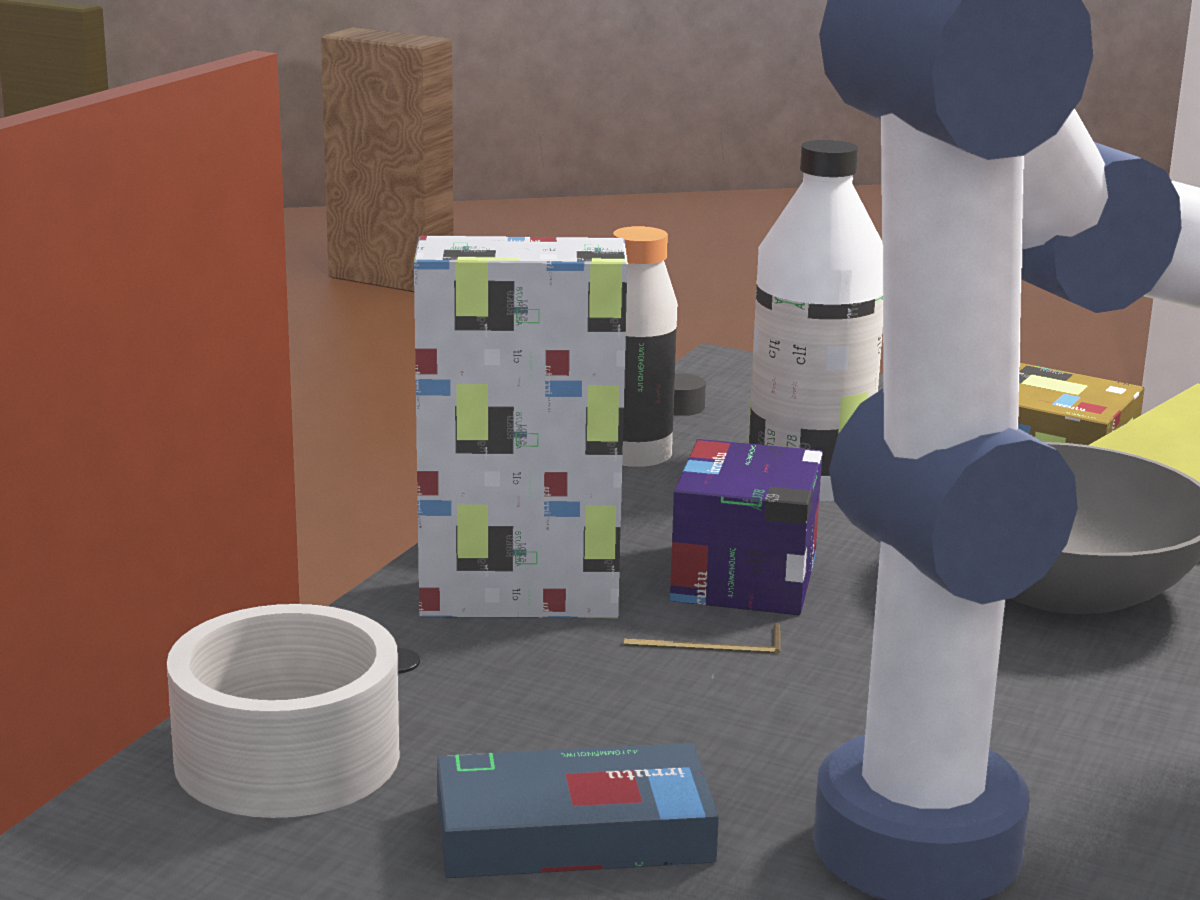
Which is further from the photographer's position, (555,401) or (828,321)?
(828,321)

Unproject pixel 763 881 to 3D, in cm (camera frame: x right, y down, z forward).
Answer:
(6.2, 16.3, 75.1)

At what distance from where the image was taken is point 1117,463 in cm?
103.1

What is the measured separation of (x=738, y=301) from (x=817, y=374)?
2.418 meters

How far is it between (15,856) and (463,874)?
0.172 meters

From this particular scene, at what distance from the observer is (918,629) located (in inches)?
27.99

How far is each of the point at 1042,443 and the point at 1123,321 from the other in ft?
9.288

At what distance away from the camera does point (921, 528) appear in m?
0.678

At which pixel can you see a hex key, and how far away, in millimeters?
(711, 645), 923 millimeters

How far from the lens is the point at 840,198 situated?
1.047 m

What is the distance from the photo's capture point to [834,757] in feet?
2.521

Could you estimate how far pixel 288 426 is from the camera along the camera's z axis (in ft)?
5.019

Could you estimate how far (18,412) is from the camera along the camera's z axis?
1249 millimetres

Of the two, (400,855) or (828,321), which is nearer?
(400,855)

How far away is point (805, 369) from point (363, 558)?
146.4cm

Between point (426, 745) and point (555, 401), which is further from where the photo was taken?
point (555, 401)

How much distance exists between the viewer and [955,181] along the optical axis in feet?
2.106

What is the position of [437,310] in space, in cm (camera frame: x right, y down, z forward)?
(-7.3, -6.3, 89.2)
